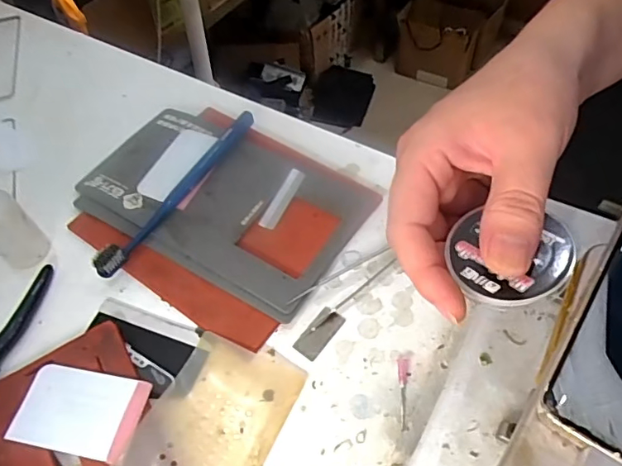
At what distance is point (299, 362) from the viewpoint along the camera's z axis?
1.133 ft

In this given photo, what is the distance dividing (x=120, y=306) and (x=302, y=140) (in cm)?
21.0

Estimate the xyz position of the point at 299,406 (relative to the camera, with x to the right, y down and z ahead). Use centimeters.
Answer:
(-0.7, 11.2, 32.9)

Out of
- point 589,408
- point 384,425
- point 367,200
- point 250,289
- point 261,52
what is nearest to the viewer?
point 589,408

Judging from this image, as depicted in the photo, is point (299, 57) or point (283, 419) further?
point (299, 57)

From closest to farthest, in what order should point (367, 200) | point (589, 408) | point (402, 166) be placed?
point (589, 408)
point (402, 166)
point (367, 200)

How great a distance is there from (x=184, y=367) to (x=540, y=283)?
240 mm

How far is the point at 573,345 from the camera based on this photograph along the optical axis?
18.0 cm

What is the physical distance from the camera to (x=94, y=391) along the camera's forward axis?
0.328 meters

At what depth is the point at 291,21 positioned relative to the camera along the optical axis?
5.079 feet

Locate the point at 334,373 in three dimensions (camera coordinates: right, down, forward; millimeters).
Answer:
(16, 94, 341)

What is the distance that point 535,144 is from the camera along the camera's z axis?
7.96 inches

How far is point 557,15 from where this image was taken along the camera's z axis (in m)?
0.248

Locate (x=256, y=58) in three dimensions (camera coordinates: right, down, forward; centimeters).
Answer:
(-15.2, -49.2, 143.7)

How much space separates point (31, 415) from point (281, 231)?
8.15 inches

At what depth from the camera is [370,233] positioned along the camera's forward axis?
40.2 cm

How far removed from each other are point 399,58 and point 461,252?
142.5cm

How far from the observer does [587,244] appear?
29.0 centimetres

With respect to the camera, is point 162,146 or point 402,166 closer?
point 402,166

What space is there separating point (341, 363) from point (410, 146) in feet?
0.573

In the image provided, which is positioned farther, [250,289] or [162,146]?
[162,146]

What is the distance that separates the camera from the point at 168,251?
39.2 cm

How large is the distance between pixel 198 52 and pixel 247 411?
783mm
